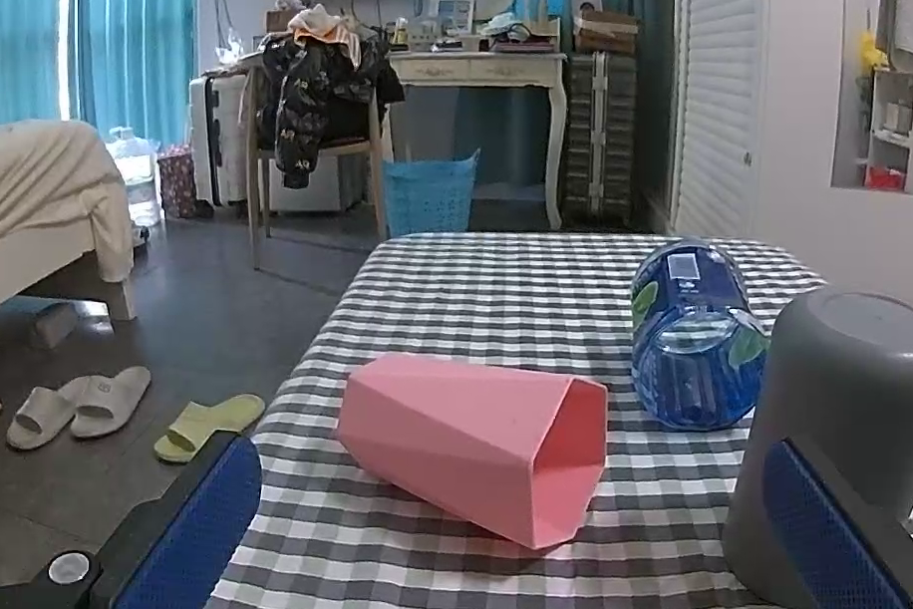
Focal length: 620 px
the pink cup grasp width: 5.8 centimeters
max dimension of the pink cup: 11.0 centimeters
